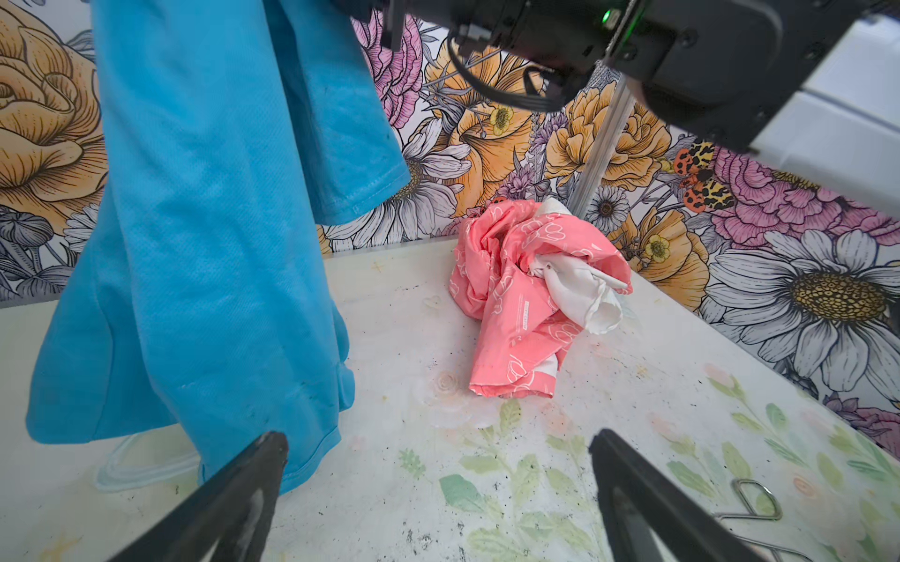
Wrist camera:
To line the hand up with the cloth at 194,243, how far left or right, and how far up or down? Round it. Answer in a sentence.

That's 13cm to the left and 3cm up.

what is distance of the cloth at 194,243 to the camera
Round it. Tell me briefly.

16cm, roughly.

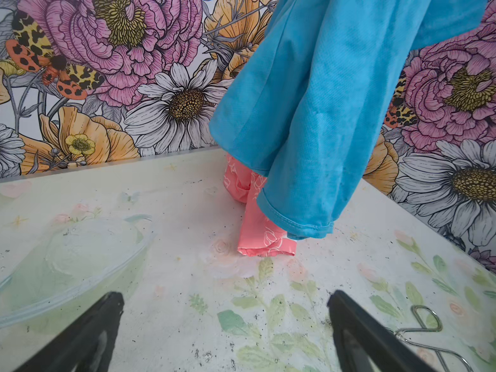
To line the hand up with the cloth at 318,99, how far left or right, and how far up or down? Round it. Answer in a sentence.

That's 9cm to the right and 6cm up.

what is distance of the cloth at 318,99 to the camera
Round it. Tell me briefly.

20cm, roughly.

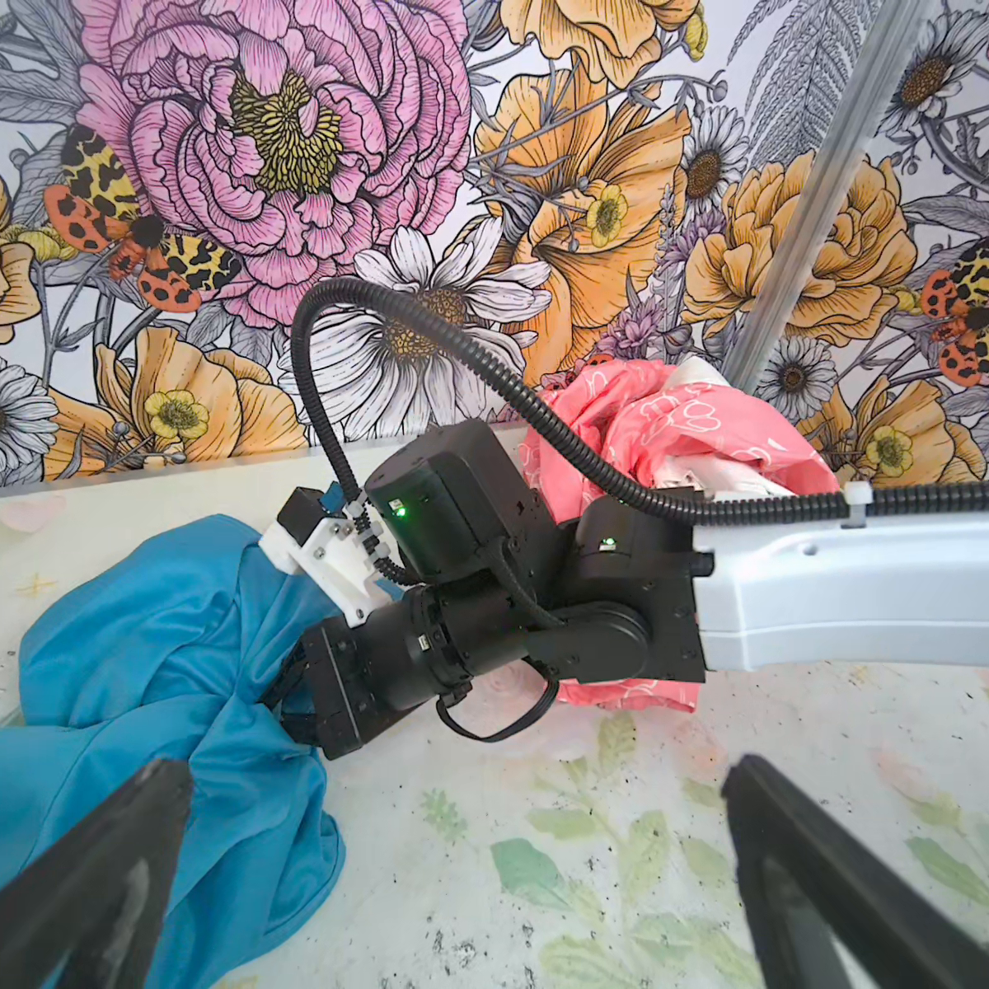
what is distance of the cloth at 132,652 to the camera
Round it. Tell me briefly.

37cm, roughly.

